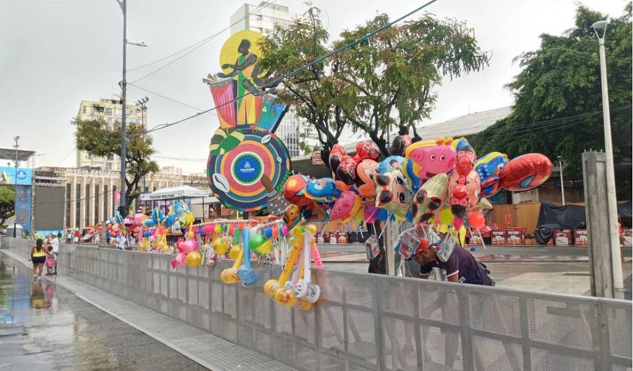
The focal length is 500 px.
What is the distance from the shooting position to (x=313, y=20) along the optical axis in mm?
12227

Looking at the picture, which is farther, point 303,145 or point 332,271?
point 303,145

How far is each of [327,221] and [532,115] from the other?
23213 millimetres

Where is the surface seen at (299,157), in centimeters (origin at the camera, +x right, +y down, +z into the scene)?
(-126, -207, 3747)

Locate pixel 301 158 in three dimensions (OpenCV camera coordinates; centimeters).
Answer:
(-110, -200, 3712)

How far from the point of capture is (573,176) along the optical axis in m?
28.4

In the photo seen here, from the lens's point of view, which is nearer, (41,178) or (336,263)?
(336,263)

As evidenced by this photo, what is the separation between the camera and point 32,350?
25.2ft

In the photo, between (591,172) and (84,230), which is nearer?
(591,172)

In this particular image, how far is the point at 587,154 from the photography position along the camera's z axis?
157 inches

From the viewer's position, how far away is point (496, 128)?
29719 millimetres

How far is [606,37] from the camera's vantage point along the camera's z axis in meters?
24.3

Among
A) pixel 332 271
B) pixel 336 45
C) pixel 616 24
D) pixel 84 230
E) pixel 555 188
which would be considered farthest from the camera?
pixel 84 230

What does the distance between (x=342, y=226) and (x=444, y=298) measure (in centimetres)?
225

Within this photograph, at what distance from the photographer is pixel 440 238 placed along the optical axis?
17.8 feet

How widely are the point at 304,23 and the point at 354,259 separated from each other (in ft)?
38.5

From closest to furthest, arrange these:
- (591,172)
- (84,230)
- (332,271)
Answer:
(591,172), (332,271), (84,230)

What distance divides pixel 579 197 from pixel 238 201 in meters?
23.7

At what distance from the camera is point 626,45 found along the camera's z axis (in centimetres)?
2216

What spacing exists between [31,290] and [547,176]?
15525 mm

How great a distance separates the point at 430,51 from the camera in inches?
414

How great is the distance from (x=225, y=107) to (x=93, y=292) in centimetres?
1087

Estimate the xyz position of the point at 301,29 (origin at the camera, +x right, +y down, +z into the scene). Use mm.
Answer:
(-390, -3921, 12617)
